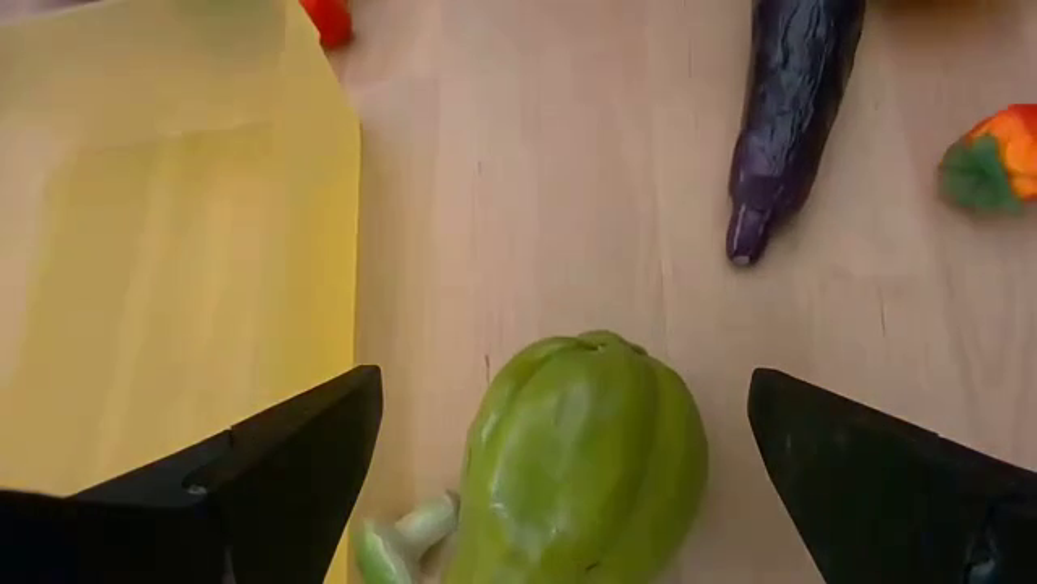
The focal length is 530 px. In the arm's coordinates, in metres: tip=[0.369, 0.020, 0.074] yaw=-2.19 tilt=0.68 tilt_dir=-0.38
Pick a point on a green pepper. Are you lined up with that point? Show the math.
Green pepper: at (584, 463)
Spot straight below the gripper: (583, 404)
Error right in the image ≈ 0.000 m
Error up in the image ≈ -0.014 m
Image right, in the arm's axes = (cos(yaw), sin(yaw)) = (cos(-2.19), sin(-2.19)) = (-0.580, -0.814)
Image up, in the arm's axes = (-sin(yaw), cos(yaw)) = (0.814, -0.580)
Move = error right × image right + error up × image up = 0.000 × (-0.580, -0.814) + (-0.014) × (0.814, -0.580) = (-0.011, 0.008) m
Target = tip + move = (0.369, 0.020) + (-0.011, 0.008) = (0.358, 0.028) m
Length of the move = √((-0.011)² + 0.008²) = 0.014 m
Lined up (within 0.02 m)? 0.014 < 0.02, so yes
